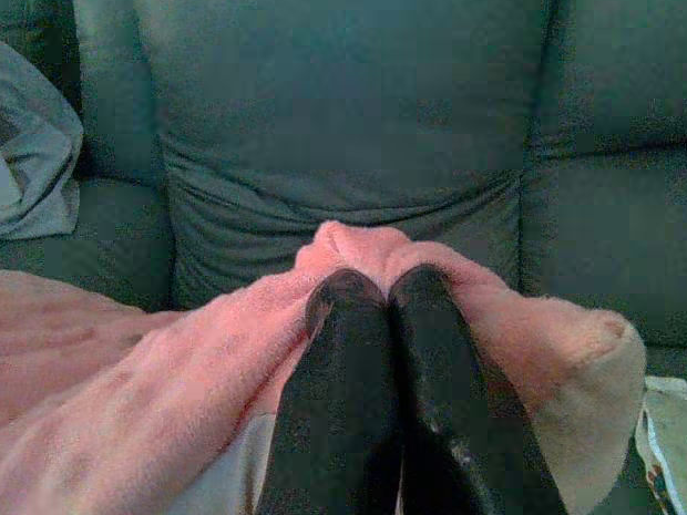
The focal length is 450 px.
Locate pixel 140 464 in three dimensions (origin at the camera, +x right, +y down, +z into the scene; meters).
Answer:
(-0.043, 0.043, 0.093)

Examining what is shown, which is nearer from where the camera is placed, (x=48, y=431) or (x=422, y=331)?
(x=422, y=331)

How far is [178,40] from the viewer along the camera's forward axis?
513 mm

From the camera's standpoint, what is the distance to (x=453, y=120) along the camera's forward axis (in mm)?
498

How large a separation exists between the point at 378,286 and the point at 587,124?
0.52 m

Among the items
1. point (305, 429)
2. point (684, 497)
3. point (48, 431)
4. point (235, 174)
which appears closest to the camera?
point (305, 429)

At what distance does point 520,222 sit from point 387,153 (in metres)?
0.20

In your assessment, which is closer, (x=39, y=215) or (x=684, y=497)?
(x=684, y=497)

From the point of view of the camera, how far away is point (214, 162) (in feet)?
1.81

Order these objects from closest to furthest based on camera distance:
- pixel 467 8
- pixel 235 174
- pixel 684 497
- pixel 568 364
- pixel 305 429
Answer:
pixel 305 429, pixel 568 364, pixel 684 497, pixel 467 8, pixel 235 174

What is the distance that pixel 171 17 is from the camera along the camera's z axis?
0.51 meters

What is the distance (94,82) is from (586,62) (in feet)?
2.12

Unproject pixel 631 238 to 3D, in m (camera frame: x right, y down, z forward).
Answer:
(0.338, -0.022, 0.517)

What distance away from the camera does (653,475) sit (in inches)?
14.90

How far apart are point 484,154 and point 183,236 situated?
0.41 meters

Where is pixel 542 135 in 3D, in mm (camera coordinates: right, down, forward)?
(242, -148, 535)

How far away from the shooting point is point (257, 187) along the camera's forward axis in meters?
0.54

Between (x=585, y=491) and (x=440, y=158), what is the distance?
453 mm

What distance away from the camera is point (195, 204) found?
580mm

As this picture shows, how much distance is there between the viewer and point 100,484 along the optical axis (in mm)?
93

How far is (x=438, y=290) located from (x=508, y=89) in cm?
48.2

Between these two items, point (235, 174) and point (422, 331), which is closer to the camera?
point (422, 331)

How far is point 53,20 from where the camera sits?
0.67 metres
